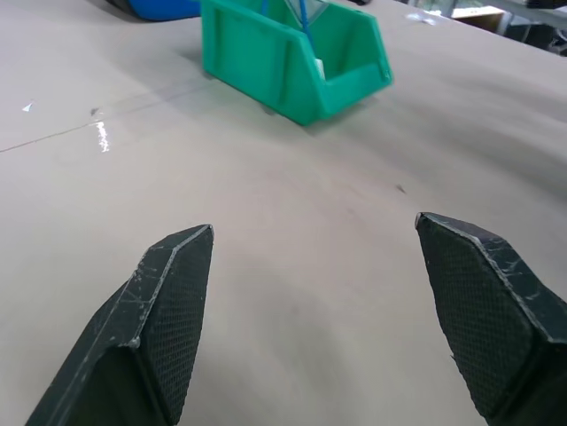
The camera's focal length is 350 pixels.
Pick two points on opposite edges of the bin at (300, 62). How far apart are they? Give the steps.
Actual span: about 17.8 cm
Endpoints: (204, 62), (387, 62)
Apparent span = 387 - 204 = 183 px
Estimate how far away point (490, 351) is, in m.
0.067
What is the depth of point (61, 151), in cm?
25.1
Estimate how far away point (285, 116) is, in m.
0.318
